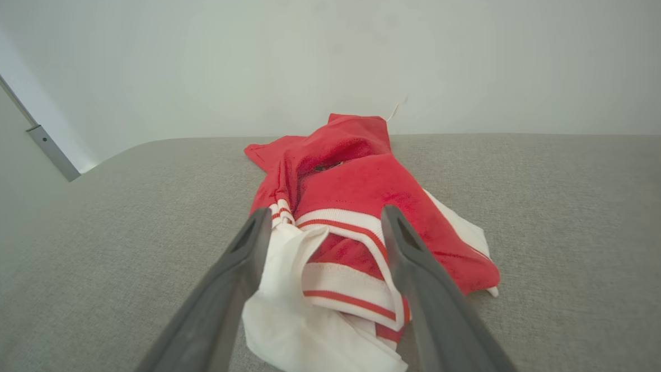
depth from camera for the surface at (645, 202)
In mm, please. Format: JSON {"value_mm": 194}
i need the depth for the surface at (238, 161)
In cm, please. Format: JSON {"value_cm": 38.4}
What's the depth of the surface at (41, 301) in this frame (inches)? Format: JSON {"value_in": 9.6}
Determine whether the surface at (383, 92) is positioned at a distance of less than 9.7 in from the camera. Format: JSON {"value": false}
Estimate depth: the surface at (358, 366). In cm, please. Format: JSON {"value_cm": 12.9}
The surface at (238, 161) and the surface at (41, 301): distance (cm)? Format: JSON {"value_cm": 25.0}
